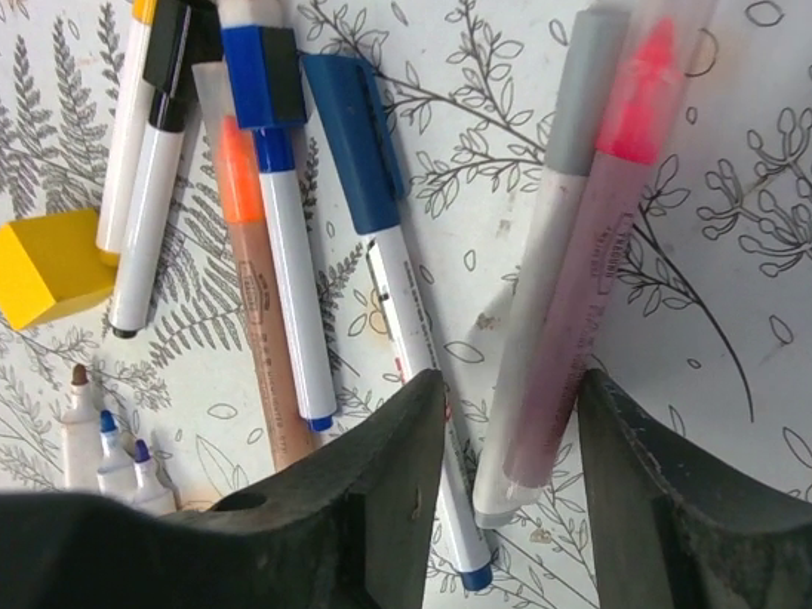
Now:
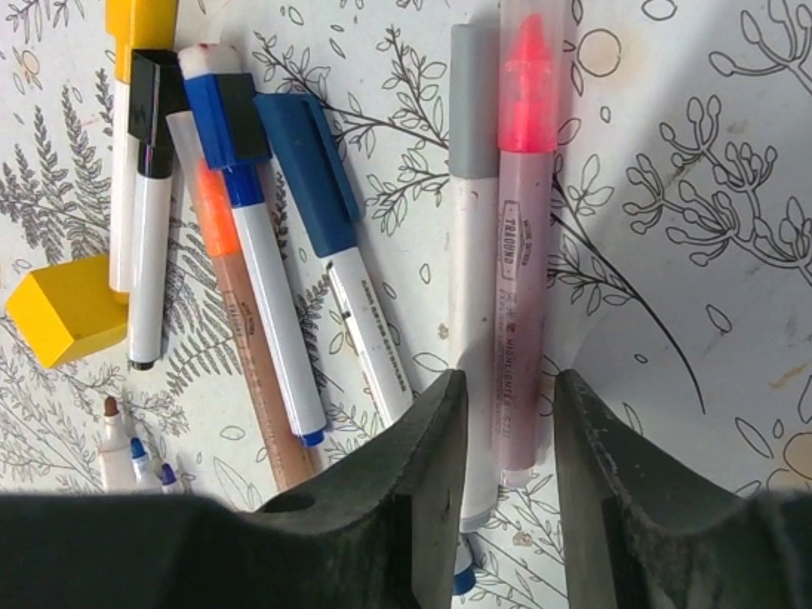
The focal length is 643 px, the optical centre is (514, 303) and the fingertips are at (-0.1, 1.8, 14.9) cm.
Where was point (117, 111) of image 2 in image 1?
[130, 54]
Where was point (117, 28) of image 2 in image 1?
out of view
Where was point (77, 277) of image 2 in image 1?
[62, 233]
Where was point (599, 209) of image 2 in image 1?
[671, 211]
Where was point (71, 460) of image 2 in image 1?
[20, 429]
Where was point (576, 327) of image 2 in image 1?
[629, 328]
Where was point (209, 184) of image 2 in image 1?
[235, 144]
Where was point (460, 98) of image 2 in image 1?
[570, 93]
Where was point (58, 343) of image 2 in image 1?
[35, 303]
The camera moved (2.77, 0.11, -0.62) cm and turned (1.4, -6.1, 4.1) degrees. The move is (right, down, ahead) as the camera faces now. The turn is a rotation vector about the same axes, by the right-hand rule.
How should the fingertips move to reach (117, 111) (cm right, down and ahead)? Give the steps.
Same point in image 1: (130, 54)
Lens distortion: small
Without the rotation = (130, 54) rotated by (-1.4, 6.1, -4.1) degrees = (205, 109)
Shift in x = 205 - 117 = 88 px
Pixels from centre = 205 - 514 = -309 px
Depth = (focal length * move right - pixels from centre * move ahead) / shift = (643 * 2.77 - (-309) * (-0.62)) / 88 = (1781.11 - 191.58) / 88 = 1589.53 / 88 = 18.1 cm
Right of the camera ≈ -11.3 cm
Down from the camera ≈ -5.5 cm
Offset = (right, down, depth) - fingertips = (-11.3, -5.5, 18.1) - (-0.1, 1.8, 14.9) = (-11.2, -7.3, 3.2) cm
Between the fingers? no
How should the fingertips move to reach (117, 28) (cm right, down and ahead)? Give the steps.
Same point in image 1: out of view, so can't triangulate
Depth by eye ≈ 16.6 cm
Right of the camera ≈ -10.4 cm
Down from the camera ≈ -7.2 cm
Offset = (right, down, depth) - fingertips = (-10.4, -7.2, 16.6) - (-0.1, 1.8, 14.9) = (-10.3, -9.0, 1.7) cm
Between the fingers? no
